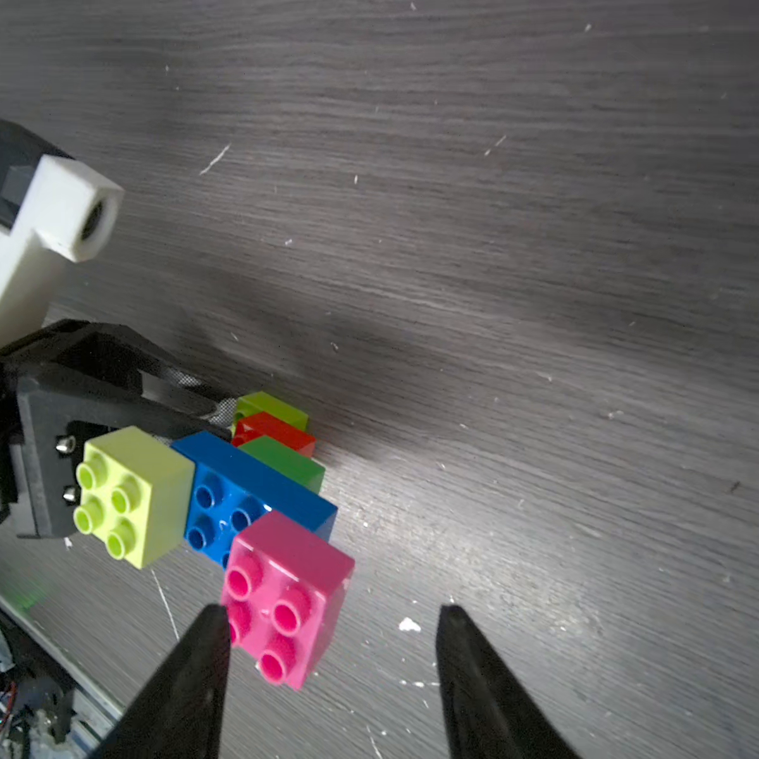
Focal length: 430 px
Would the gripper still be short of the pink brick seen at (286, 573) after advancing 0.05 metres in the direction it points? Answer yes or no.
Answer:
no
